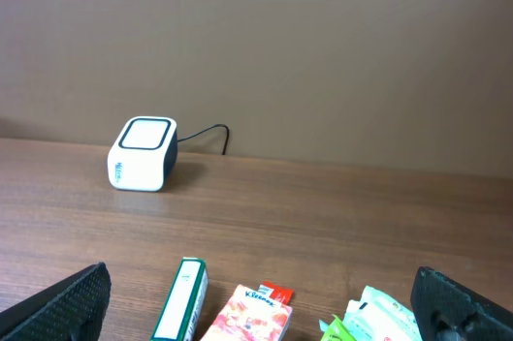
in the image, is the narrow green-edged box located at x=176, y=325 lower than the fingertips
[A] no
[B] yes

B

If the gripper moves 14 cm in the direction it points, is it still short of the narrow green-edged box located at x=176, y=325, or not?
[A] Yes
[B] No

B

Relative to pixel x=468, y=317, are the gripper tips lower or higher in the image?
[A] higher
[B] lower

A

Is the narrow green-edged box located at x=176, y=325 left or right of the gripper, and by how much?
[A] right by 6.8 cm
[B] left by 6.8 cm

B

